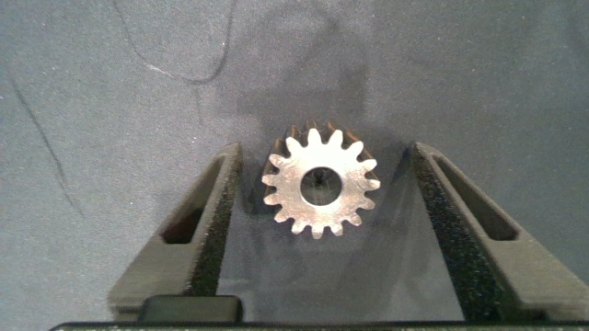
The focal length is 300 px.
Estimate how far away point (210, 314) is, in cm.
6.0
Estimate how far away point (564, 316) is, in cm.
6.2
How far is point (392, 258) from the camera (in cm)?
14.4
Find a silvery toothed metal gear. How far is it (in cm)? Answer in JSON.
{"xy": [317, 177], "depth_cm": 11.7}
